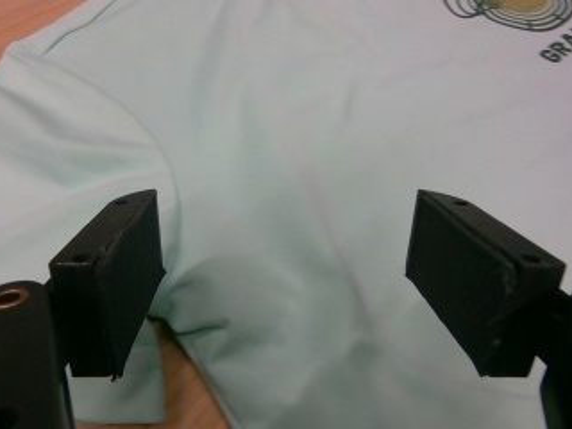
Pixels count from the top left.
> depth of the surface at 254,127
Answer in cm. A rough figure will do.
About 16 cm.
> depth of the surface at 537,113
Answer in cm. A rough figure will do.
About 17 cm.
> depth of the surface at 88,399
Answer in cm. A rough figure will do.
About 10 cm.
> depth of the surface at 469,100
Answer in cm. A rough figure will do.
About 17 cm.
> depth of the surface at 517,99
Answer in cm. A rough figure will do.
About 18 cm.
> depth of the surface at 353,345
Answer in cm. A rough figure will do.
About 12 cm.
